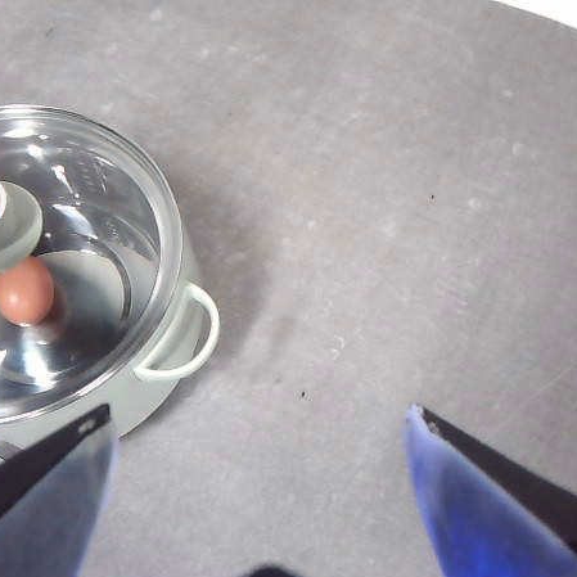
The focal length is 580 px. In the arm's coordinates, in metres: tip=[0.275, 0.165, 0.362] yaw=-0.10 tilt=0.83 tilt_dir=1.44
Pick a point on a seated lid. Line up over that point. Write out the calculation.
Seated lid: at (98, 257)
Where the gripper would land: (240, 543)
Offset right in the picture: about -0.131 m
Offset up in the picture: about 0.228 m
Picture right, in the arm's axes = (cos(yaw), sin(yaw)) = (cos(-0.10), sin(-0.10)) = (0.995, -0.100)
Picture up, in the arm's axes = (-sin(yaw), cos(yaw)) = (0.100, 0.995)
Move = offset right * picture right + offset up * picture up = -0.131 * (0.995, -0.100) + 0.228 * (0.100, 0.995) = (-0.108, 0.240) m
New position = tip + move = (0.275, 0.165) + (-0.108, 0.240) = (0.167, 0.405) m
Distance to move = sqrt((-0.108)^2 + 0.240^2) = 0.263 m
Lined up before moving (within 0.02 m)? 0.263 >= 0.02, so no
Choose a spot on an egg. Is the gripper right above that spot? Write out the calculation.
Egg: at (25, 289)
Where the gripper would land: (240, 543)
Offset right in the picture: about -0.164 m
Offset up in the picture: about 0.163 m
Picture right, in the arm's axes = (cos(yaw), sin(yaw)) = (cos(-0.10), sin(-0.10)) = (0.995, -0.100)
Picture up, in the arm's axes = (-sin(yaw), cos(yaw)) = (0.100, 0.995)
Move = offset right * picture right + offset up * picture up = -0.164 * (0.995, -0.100) + 0.163 * (0.100, 0.995) = (-0.147, 0.179) m
New position = tip + move = (0.275, 0.165) + (-0.147, 0.179) = (0.128, 0.344) m
Distance to move = sqrt((-0.147)^2 + 0.179^2) = 0.232 m
Lined up (within 0.02 m)? 0.232 >= 0.02, so no
